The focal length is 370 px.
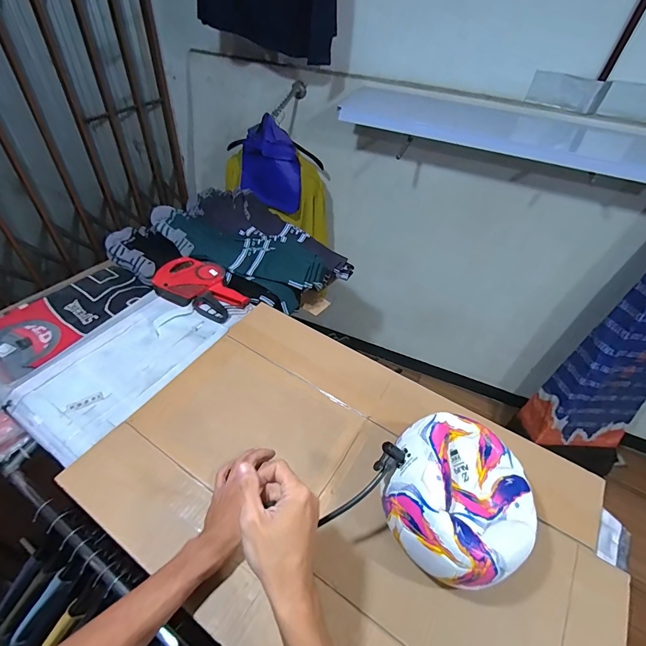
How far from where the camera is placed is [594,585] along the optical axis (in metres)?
0.521

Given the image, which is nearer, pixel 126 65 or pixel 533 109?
pixel 533 109

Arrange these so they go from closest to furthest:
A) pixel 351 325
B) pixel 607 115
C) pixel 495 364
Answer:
pixel 607 115, pixel 495 364, pixel 351 325

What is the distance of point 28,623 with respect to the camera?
70.8 cm

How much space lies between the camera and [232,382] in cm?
71.6

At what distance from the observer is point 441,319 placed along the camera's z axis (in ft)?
6.424

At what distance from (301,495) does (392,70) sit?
5.842 ft

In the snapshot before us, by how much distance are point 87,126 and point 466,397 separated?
92.87 inches

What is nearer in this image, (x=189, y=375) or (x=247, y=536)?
(x=247, y=536)

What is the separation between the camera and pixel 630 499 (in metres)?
1.687

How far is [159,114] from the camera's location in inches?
81.53

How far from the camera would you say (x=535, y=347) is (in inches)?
69.27

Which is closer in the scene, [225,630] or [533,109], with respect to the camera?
[225,630]

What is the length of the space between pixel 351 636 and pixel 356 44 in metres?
1.871

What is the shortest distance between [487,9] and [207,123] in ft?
4.371

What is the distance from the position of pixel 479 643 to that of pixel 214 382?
559mm

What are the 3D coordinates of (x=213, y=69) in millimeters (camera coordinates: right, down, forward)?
(-512, -1189, 1734)

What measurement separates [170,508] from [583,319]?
1763 millimetres

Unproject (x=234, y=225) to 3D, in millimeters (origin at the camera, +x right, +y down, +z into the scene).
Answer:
(-292, -322, 1218)

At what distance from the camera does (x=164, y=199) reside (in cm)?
230.2

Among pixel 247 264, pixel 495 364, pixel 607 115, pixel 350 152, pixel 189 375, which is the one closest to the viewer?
pixel 189 375

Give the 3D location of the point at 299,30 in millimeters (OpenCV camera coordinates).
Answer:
(-80, -996, 1261)

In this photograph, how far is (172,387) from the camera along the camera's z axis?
717 millimetres
